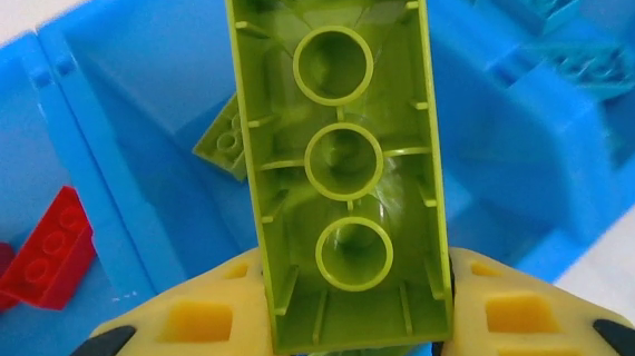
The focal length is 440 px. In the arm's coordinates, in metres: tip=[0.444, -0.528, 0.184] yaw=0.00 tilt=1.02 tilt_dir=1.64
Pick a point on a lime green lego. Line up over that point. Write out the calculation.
Lime green lego: pixel (339, 148)
Going straight down, the gripper lands at: (364, 276)
Gap right in the image ≈ -0.002 m
Gap up in the image ≈ 0.018 m
Image right, in the arm's axes = (cos(yaw), sin(yaw)) = (cos(0.00), sin(0.00)) = (1.000, 0.000)
Image up, in the arm's axes = (-sin(yaw), cos(yaw)) = (0.000, 1.000)
Move = gap right × image right + gap up × image up = -0.002 × (1.000, 0.000) + 0.018 × (0.000, 1.000) = (-0.002, 0.018) m
New position = tip + move = (0.444, -0.528) + (-0.002, 0.018) = (0.442, -0.510) m
Length of the move = √((-0.002)² + 0.018²) = 0.018 m
Lined up before moving (within 0.02 m)? 0.018 < 0.02, so yes
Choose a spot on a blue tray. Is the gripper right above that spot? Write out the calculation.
Blue tray: pixel (536, 169)
Going straight down, the gripper lands at: (364, 276)
Gap right in the image ≈ 0.064 m
Gap up in the image ≈ 0.056 m
Image right, in the arm's axes = (cos(yaw), sin(yaw)) = (cos(0.00), sin(0.00)) = (1.000, 0.000)
Image up, in the arm's axes = (-sin(yaw), cos(yaw)) = (0.000, 1.000)
Move = gap right × image right + gap up × image up = 0.064 × (1.000, 0.000) + 0.056 × (0.000, 1.000) = (0.064, 0.056) m
New position = tip + move = (0.444, -0.528) + (0.064, 0.056) = (0.508, -0.472) m
Length of the move = √(0.064² + 0.056²) = 0.085 m
Lined up (within 0.02 m)? 0.085 ≥ 0.02, so no
